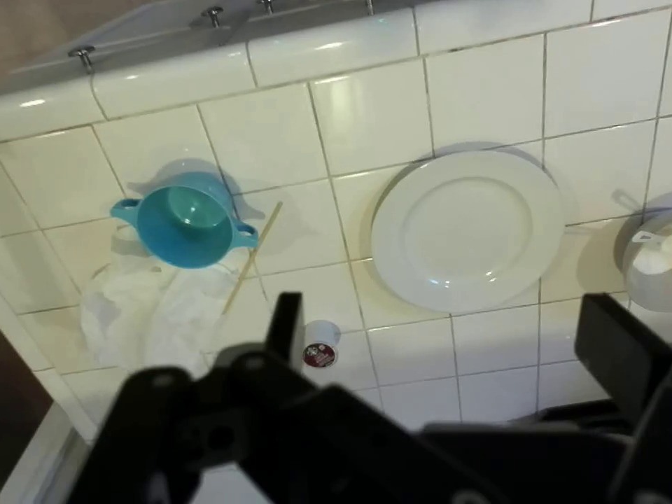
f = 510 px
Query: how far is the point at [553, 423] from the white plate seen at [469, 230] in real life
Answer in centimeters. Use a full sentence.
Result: The distance of the white plate seen at [469, 230] from the point at [553, 423] is about 37.9 cm.
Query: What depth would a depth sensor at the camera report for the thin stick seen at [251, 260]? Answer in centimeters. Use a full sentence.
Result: From the lens, the thin stick seen at [251, 260] is about 61.5 cm away.
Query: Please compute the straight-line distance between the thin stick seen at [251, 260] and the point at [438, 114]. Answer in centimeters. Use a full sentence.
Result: The Euclidean distance from the thin stick seen at [251, 260] to the point at [438, 114] measures 27.1 cm.
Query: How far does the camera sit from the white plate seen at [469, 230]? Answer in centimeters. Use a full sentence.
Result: The range from the camera to the white plate seen at [469, 230] is 57.8 cm.
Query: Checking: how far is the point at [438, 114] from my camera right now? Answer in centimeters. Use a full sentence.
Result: The estimated depth of the point at [438, 114] from the camera is 51.3 cm.
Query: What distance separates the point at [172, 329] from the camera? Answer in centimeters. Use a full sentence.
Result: The camera sees the point at [172, 329] at a depth of 67.2 cm.
